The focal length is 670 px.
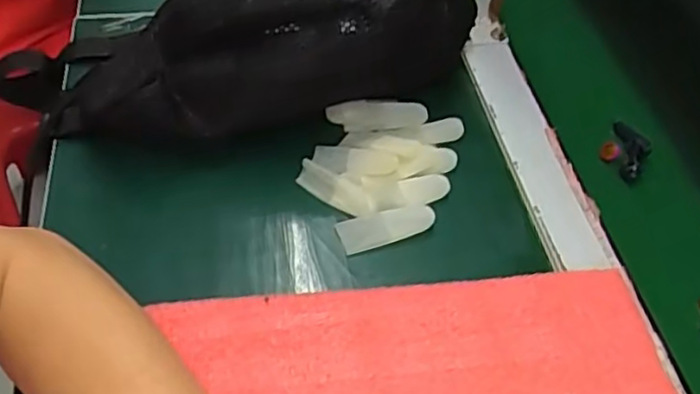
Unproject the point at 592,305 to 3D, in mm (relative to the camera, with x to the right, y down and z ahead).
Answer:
(131, 59, 362)

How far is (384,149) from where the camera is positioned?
432mm

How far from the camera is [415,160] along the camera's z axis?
428 mm

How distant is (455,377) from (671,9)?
643 millimetres

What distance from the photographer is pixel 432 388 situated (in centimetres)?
33.0

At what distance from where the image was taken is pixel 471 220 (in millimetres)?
407

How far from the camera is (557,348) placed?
0.346 metres

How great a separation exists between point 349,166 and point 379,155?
2.1 cm

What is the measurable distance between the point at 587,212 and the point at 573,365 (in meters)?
0.115

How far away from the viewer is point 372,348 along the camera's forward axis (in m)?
0.345

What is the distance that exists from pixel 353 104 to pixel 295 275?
0.138 metres

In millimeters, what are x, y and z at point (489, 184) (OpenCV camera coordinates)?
(89, -8, 428)

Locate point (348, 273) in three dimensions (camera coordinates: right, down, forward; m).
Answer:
(-0.001, 0.044, 0.387)

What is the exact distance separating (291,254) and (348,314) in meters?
0.057

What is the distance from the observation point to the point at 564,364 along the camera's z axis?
341 millimetres

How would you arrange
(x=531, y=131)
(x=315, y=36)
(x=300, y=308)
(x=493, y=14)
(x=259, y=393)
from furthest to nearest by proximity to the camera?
1. (x=493, y=14)
2. (x=531, y=131)
3. (x=315, y=36)
4. (x=300, y=308)
5. (x=259, y=393)

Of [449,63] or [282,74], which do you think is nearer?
[282,74]

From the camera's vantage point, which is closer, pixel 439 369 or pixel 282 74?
pixel 439 369

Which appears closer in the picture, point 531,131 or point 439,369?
point 439,369

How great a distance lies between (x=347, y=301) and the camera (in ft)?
1.191

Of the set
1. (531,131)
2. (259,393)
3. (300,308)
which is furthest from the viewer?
(531,131)

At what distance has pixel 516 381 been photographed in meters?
0.334

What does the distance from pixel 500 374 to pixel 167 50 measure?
0.874 ft
